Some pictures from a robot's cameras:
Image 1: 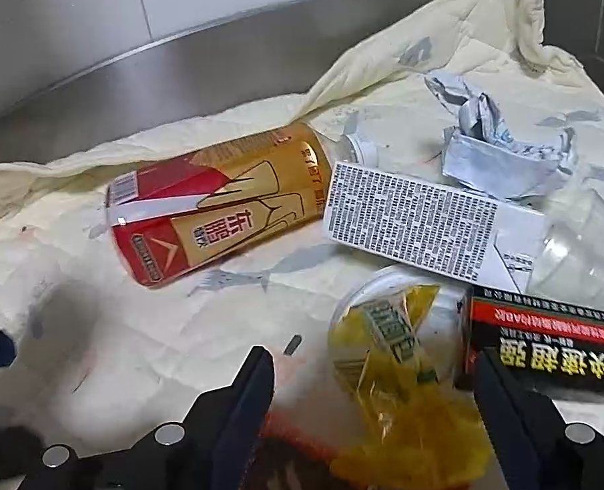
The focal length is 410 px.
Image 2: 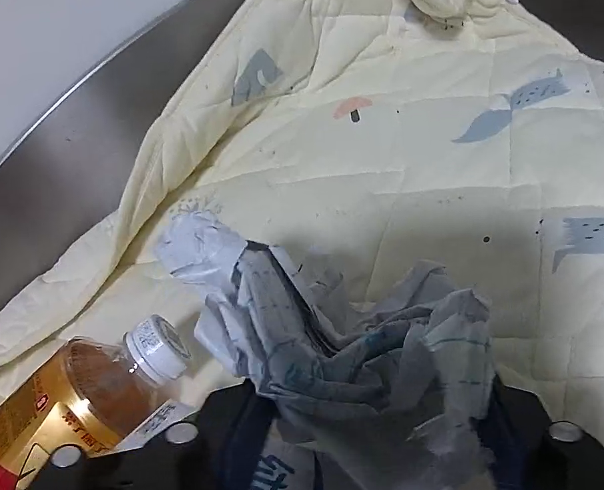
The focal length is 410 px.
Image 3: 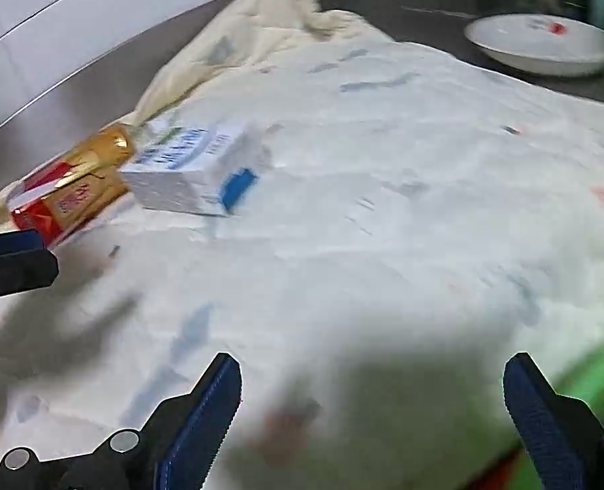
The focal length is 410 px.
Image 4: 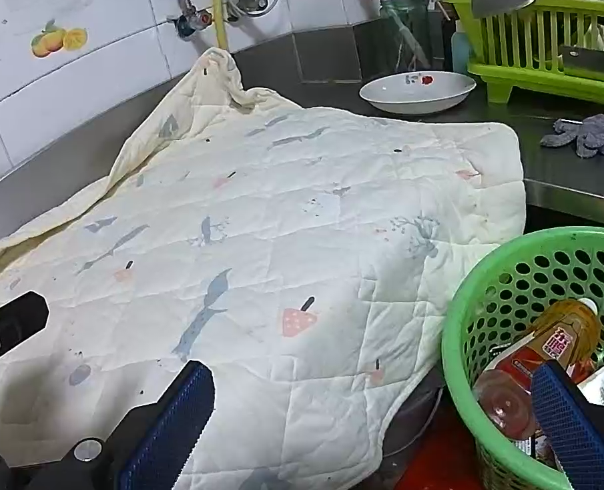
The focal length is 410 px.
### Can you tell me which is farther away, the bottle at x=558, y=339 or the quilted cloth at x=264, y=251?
The more distant is the quilted cloth.

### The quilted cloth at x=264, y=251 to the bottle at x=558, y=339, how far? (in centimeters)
Best guess: 26.4 centimeters.

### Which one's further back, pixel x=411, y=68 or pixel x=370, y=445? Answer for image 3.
Probably pixel x=411, y=68.

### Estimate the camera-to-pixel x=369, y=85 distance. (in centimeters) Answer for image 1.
It's roughly 40.4 centimeters from the lens.

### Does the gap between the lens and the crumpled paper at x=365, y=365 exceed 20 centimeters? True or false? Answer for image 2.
false

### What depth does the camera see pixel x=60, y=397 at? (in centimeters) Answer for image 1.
Estimated at 21.1 centimeters.

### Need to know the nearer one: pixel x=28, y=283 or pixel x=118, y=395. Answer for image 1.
Pixel x=118, y=395, by the look of it.

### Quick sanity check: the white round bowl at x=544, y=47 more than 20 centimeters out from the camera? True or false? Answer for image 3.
true

